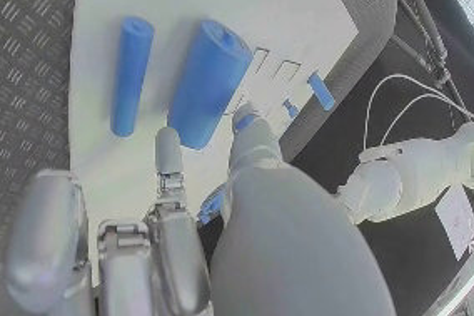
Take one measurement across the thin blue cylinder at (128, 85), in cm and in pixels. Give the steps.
Physical size ≈ 4.9 cm
Endpoints: (122, 136), (138, 19)
Size in the image = √((138 - 122)² + (136 - 19)²) = 118 px
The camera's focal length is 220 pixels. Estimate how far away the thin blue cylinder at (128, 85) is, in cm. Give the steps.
Depth = focal length × physical size / size in the image = 220 × 4.9 / 118 = 9.1 cm
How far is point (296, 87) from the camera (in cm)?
26.8
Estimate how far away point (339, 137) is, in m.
0.793
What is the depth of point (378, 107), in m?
0.669
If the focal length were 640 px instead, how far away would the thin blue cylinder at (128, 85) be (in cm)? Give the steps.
Depth = focal length × physical size / size in the image = 640 × 4.9 / 118 = 26.6 cm
